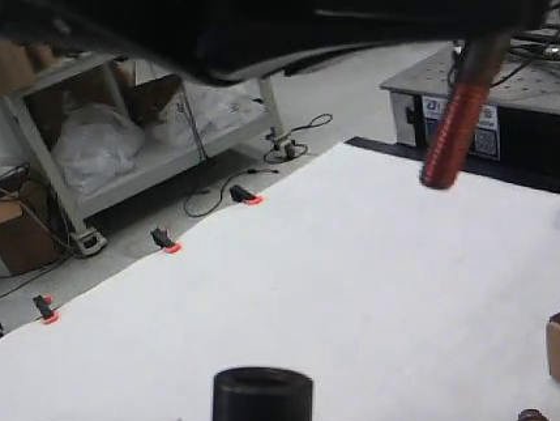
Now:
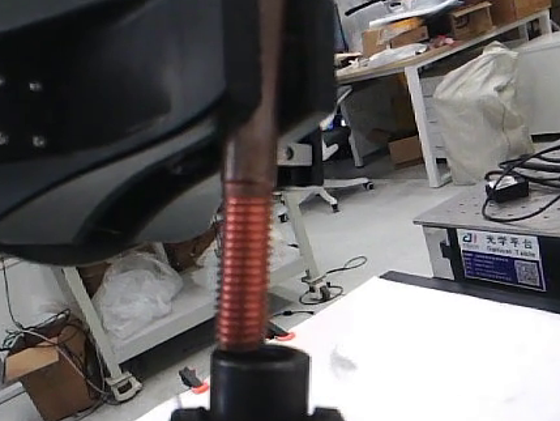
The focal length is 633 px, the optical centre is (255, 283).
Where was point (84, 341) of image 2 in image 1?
[46, 196]
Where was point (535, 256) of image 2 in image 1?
[493, 126]
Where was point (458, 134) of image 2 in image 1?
out of view
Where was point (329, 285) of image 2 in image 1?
[294, 143]
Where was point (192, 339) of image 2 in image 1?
[158, 195]
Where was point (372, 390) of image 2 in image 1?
[334, 252]
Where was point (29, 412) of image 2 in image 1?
out of view
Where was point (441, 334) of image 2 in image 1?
[401, 200]
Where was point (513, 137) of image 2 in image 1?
out of view
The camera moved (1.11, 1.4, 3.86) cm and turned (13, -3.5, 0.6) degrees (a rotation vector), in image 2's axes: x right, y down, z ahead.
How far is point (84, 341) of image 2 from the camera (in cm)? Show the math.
In image 1: (46, 196)
Lens distortion: small
With the camera's turn undone = (46, 196) rotated by (-13, 3.5, -0.6) degrees = (89, 343)
Disparity in x = 89 - 84 = 5 px, too small to triangulate
Depth ≈ 260.6 cm
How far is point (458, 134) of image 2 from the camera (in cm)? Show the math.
In image 1: out of view, so can't triangulate
Depth ≈ 355.8 cm
